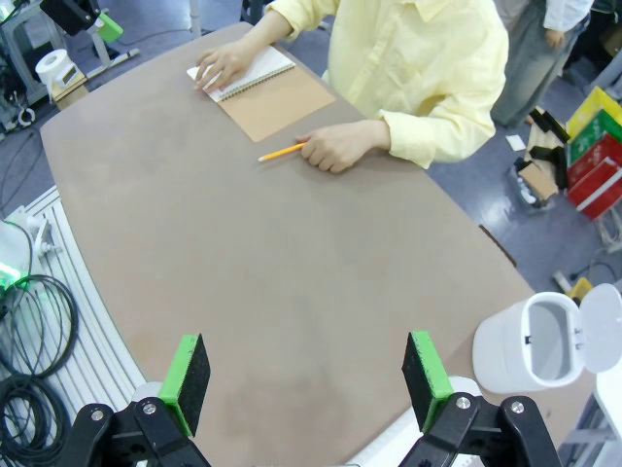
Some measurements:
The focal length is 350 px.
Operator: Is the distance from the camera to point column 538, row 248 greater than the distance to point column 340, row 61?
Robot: Yes.
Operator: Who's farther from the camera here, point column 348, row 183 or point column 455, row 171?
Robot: Point column 455, row 171.
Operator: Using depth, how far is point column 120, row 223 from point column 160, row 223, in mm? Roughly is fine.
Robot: 76 mm.
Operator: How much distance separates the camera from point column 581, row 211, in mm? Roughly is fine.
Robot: 1835 mm.
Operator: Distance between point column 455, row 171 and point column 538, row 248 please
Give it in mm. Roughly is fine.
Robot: 647 mm.
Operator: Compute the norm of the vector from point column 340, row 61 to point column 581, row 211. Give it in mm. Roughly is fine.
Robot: 2047 mm.
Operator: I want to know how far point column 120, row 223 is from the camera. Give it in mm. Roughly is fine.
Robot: 545 mm.
